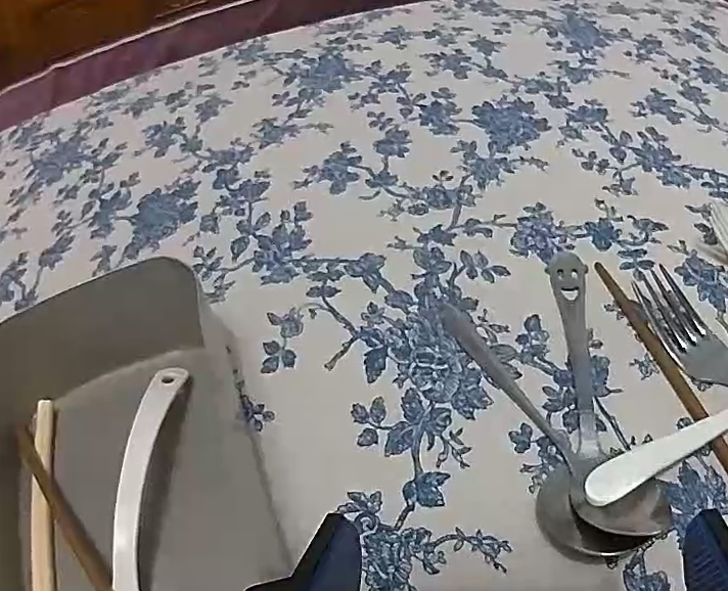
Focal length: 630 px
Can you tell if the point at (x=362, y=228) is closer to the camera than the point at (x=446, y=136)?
yes
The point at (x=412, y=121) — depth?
Somewhere near 41cm.
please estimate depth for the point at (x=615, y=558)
It's about 19cm away.
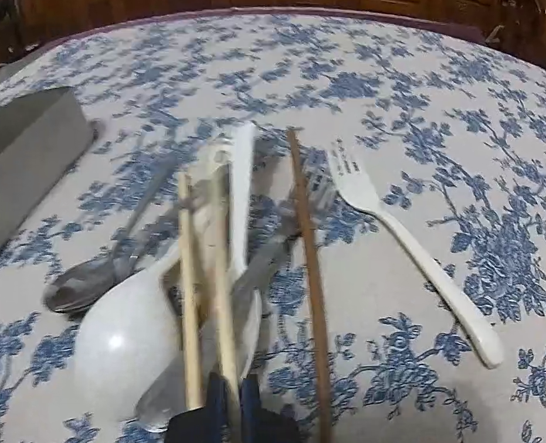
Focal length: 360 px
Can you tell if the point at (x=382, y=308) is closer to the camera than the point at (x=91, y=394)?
no
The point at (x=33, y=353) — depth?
Somewhere near 15cm.
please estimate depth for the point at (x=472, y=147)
It's about 25cm away.
